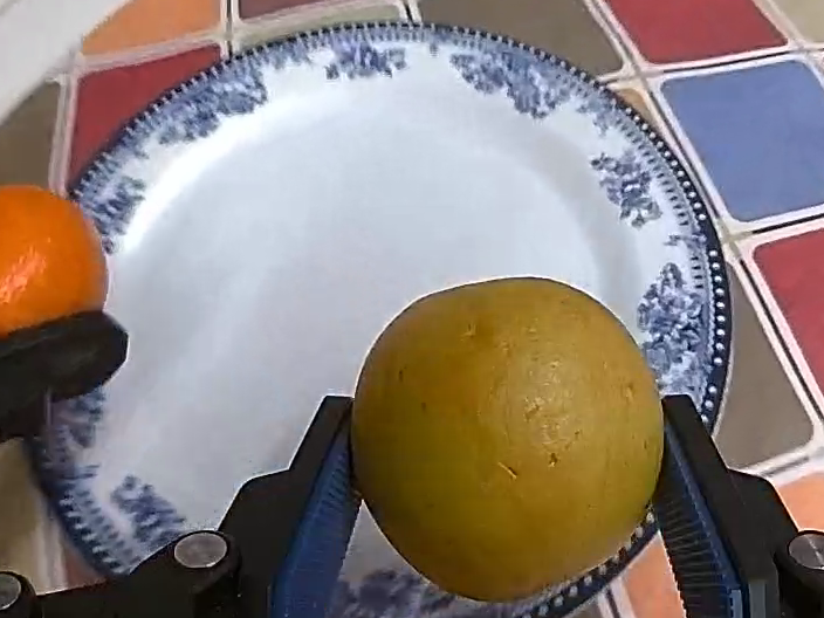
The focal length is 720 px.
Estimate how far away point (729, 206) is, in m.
0.234
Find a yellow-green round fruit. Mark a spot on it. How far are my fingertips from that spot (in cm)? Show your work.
Where the fingertips would meet: at (511, 419), depth ≈ 12.9 cm
Yellow-green round fruit: at (508, 437), depth ≈ 8.8 cm
Ahead = object depth - fingertip depth = 8.8 - 12.9 = -4.1 cm
Right of the fingertips ≈ -0.1 cm
Down from the fingertips ≈ -0.9 cm
Straight-line distance = √(ahead² + right² + down²) = √((-4.1)² + (-0.1)² + (-0.9)²) = 4.2 cm
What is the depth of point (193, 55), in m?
0.279
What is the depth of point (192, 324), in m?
0.205
